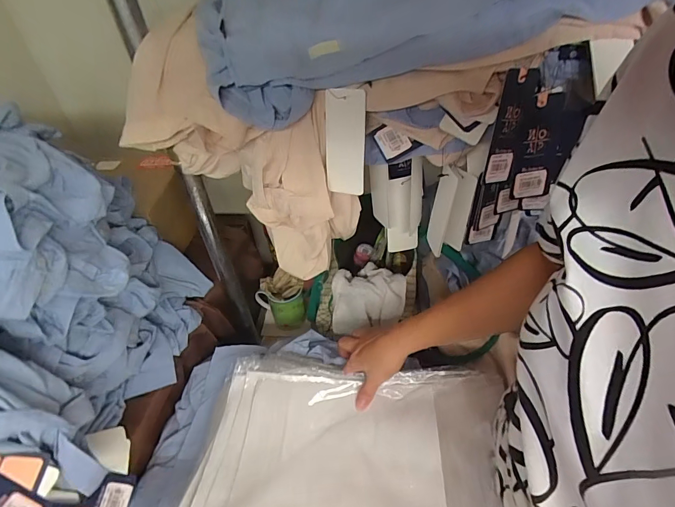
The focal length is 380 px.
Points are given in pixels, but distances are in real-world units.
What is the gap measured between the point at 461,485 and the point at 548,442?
23.1cm

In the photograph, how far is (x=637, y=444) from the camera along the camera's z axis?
0.19 metres

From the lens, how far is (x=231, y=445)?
50.6 centimetres

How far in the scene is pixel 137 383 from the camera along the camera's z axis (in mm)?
566

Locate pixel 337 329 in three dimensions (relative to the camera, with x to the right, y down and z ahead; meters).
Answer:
(0.000, 0.146, 0.729)

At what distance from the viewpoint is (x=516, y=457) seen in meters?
0.29

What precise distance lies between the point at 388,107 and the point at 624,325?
297 mm

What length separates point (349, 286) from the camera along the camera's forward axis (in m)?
0.64

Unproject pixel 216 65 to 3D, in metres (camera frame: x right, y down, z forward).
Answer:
(-0.132, -0.206, 0.417)

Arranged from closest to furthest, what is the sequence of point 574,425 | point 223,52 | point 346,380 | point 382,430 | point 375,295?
point 574,425 < point 223,52 < point 382,430 < point 346,380 < point 375,295

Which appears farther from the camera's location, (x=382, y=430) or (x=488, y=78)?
(x=382, y=430)

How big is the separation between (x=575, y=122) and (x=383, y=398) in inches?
16.27

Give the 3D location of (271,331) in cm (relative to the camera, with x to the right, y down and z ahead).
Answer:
(-15.1, 17.8, 87.0)

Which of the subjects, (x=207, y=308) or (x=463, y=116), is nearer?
(x=463, y=116)

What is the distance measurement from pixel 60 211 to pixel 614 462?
20.38 inches

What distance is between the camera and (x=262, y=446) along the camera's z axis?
0.50 metres

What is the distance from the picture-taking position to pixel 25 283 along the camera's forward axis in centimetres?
36.6

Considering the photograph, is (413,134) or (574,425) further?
(413,134)

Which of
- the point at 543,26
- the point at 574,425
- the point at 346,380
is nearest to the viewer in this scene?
the point at 574,425

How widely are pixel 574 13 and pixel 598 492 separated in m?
0.39

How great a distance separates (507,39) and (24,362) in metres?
0.55

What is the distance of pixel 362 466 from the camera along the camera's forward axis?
18.57 inches

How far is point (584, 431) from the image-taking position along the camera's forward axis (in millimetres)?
214
